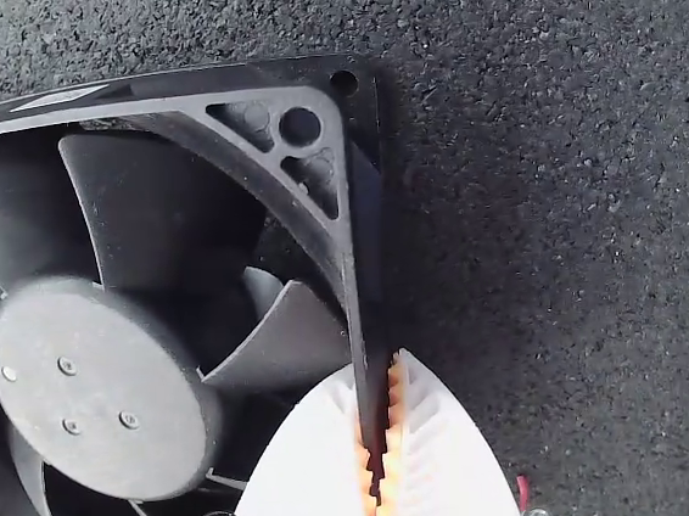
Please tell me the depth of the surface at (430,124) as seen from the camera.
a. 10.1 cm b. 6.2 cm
a
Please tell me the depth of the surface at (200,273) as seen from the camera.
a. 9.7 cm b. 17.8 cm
a
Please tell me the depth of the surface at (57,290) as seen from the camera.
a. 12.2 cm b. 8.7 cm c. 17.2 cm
b
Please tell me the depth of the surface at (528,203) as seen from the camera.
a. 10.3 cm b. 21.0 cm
a
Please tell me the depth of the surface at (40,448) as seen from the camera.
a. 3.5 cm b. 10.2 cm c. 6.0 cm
b
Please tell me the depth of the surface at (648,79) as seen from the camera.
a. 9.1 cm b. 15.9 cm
a
